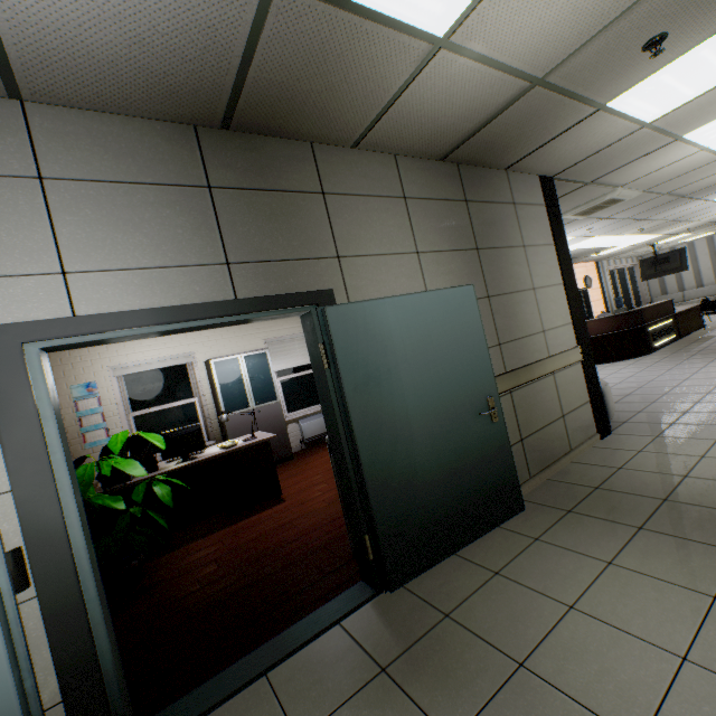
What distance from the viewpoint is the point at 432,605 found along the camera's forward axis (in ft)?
7.57

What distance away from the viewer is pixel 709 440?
370 centimetres

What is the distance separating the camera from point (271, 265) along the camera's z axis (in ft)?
7.84

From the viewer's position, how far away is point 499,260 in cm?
373

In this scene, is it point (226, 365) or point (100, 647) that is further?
point (226, 365)

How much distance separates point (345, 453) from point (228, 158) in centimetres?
211

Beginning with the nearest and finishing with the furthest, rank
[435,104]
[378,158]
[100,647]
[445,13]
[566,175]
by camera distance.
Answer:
[100,647], [445,13], [435,104], [378,158], [566,175]

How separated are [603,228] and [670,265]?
23.9 ft

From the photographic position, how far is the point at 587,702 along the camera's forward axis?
1.54 m

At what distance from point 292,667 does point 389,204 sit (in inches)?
130

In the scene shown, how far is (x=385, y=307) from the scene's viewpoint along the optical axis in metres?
2.68

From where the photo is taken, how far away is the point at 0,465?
1.60m

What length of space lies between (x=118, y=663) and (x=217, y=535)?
2501 millimetres

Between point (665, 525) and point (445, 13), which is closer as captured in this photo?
point (445, 13)

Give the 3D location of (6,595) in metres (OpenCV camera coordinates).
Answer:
(-1.43, 0.96, 1.45)

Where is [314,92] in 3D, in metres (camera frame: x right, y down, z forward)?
(-0.26, -1.61, 2.17)

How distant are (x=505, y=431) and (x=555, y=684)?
175 cm

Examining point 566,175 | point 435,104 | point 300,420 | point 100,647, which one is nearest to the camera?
point 100,647

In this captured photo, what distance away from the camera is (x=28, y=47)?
1.54 metres

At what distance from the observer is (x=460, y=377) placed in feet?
9.68

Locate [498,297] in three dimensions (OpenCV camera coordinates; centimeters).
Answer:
(143, -62, 365)

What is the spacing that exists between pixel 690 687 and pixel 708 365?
24.4ft
